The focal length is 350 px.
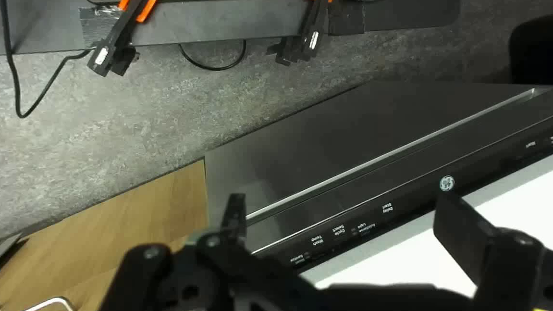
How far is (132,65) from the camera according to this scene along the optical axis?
1083mm

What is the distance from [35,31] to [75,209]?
3.003 ft

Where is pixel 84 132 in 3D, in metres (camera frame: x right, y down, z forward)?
(-0.603, -0.072, 1.098)

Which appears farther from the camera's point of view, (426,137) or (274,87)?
(274,87)

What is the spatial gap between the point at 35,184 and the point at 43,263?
0.445 metres

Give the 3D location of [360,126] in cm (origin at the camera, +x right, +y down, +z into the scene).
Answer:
(17.1, -6.0, 72.2)

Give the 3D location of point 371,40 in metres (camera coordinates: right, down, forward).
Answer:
(0.324, -0.394, 1.214)

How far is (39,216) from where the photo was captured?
112.4 cm

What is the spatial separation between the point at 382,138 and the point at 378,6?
225 millimetres

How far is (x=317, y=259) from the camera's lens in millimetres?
432

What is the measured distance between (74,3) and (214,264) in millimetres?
398

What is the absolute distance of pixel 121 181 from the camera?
115.9cm

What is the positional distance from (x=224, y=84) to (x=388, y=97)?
546mm

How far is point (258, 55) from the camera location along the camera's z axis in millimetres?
1150

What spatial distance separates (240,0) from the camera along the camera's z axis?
415mm

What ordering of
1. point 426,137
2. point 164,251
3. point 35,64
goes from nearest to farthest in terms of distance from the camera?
point 164,251 → point 426,137 → point 35,64

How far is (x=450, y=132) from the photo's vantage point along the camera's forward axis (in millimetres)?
534

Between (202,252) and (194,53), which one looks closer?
(202,252)

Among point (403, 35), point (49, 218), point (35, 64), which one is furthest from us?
point (403, 35)

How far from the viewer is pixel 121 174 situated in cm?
115.4

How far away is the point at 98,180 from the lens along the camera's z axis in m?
1.142

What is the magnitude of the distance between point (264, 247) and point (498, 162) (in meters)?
0.319

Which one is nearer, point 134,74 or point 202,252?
point 202,252
